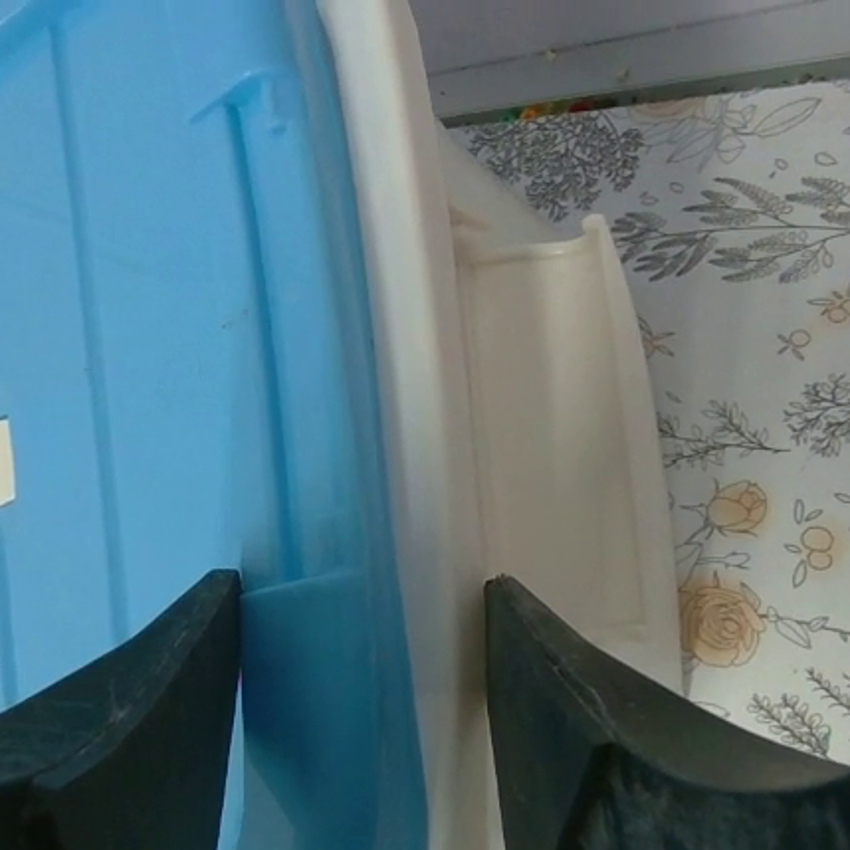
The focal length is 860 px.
The forward offset of the blue lid from the gripper's fingertips along the tool axis is 3.3 inches.
Aligning the TCP with the blue lid requires a shift to the left.
